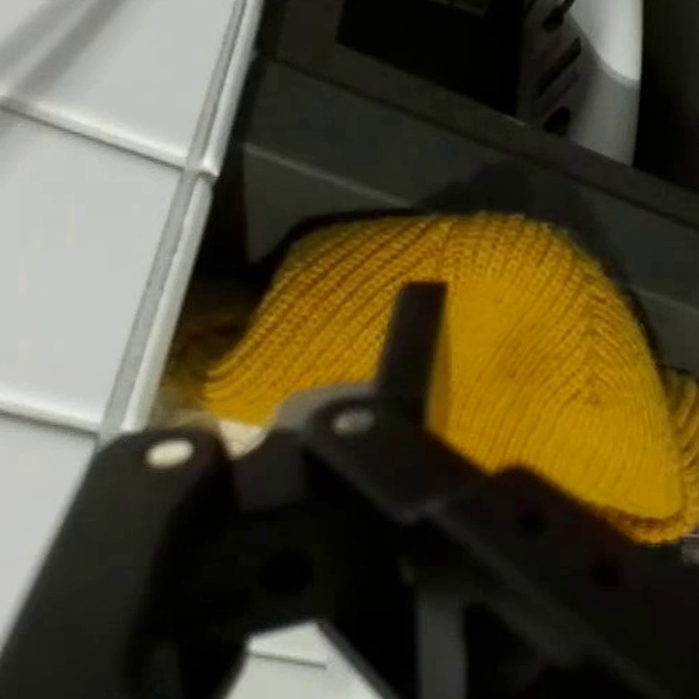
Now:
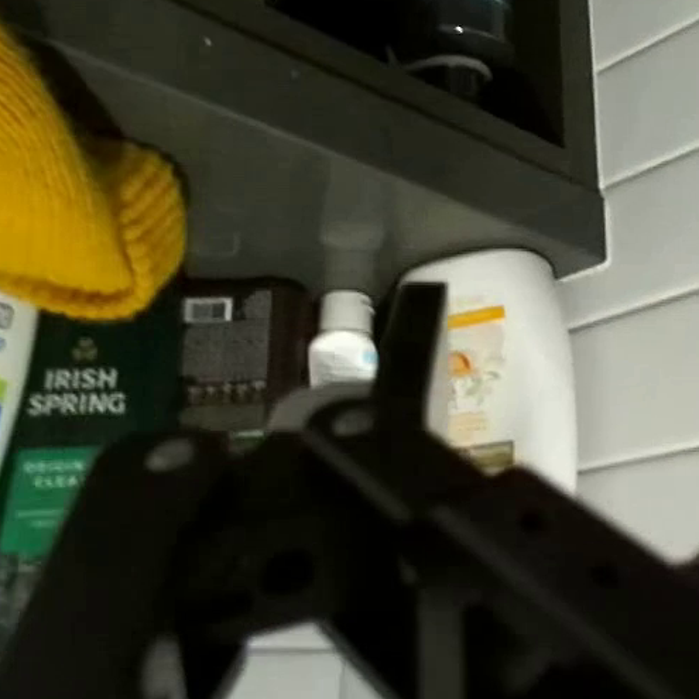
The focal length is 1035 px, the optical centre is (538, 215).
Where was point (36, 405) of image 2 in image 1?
hidden
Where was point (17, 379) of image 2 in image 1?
hidden
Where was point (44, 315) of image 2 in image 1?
hidden
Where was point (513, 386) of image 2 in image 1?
out of view
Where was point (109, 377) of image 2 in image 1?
hidden
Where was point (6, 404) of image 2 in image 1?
hidden
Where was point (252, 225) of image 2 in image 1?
out of view
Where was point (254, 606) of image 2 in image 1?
on the gripper
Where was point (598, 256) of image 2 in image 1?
out of view
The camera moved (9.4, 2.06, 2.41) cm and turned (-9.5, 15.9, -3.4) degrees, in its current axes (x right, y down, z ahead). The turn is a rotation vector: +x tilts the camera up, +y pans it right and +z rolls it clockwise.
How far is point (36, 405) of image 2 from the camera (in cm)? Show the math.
Match in image 1: hidden, so can't triangulate
Depth by eye ≈ 47.0 cm
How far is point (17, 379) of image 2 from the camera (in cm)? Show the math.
Match in image 1: hidden, so can't triangulate
Depth by eye ≈ 46.1 cm
